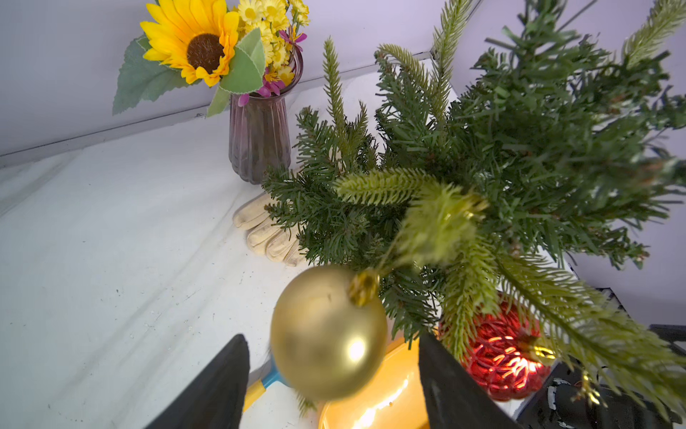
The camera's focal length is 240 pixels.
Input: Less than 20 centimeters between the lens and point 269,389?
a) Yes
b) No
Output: b
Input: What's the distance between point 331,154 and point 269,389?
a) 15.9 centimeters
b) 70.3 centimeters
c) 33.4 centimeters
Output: c
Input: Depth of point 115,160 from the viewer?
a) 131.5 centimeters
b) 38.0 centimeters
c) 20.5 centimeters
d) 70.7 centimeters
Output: b
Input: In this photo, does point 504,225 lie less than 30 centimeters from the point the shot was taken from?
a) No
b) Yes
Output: b
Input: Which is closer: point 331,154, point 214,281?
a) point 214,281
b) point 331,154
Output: b
